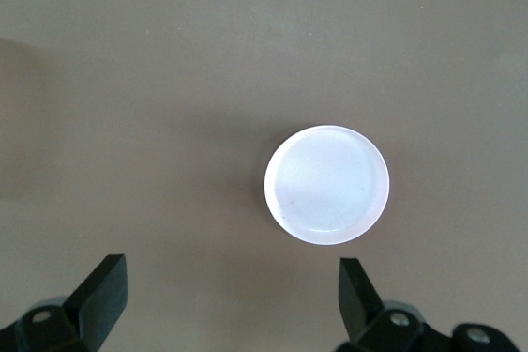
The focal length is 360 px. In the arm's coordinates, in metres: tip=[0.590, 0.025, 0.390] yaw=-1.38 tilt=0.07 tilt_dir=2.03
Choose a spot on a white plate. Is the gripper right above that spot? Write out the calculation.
White plate: pixel (327, 175)
Where the gripper would land: (268, 137)
Offset right in the image: about 0.090 m
Offset up in the image: about -0.056 m
Image right, in the arm's axes = (cos(yaw), sin(yaw)) = (cos(-1.38), sin(-1.38)) = (0.190, -0.982)
Image up, in the arm's axes = (-sin(yaw), cos(yaw)) = (0.982, 0.190)
Move = offset right * image right + offset up * image up = 0.090 * (0.190, -0.982) + (-0.056) * (0.982, 0.190) = (-0.038, -0.099) m
New position = tip + move = (0.590, 0.025) + (-0.038, -0.099) = (0.552, -0.074) m
Length of the move = sqrt((-0.038)^2 + (-0.099)^2) = 0.106 m
Lined up (within 0.02 m)? 0.106 >= 0.02, so no
